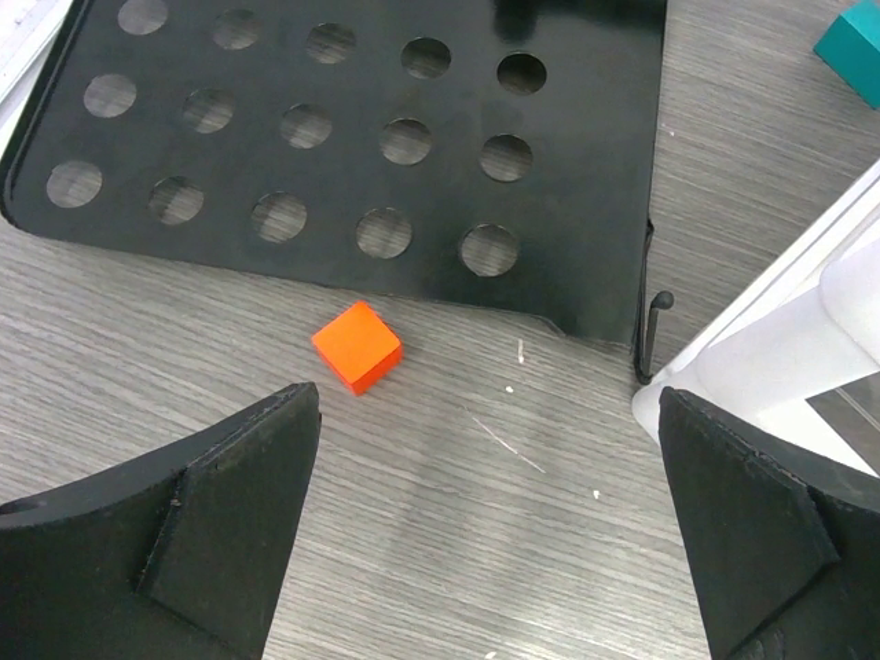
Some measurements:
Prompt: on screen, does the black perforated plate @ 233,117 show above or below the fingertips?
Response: Above.

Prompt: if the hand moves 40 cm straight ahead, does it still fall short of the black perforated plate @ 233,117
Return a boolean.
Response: False

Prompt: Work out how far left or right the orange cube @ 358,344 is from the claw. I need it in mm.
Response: Left 50 mm.

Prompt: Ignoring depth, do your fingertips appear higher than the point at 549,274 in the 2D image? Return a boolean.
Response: False.

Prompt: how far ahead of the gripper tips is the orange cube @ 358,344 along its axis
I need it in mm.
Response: 59 mm.

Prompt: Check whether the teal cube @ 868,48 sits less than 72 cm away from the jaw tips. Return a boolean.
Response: True

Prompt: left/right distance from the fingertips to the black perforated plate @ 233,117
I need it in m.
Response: Left 0.12 m.

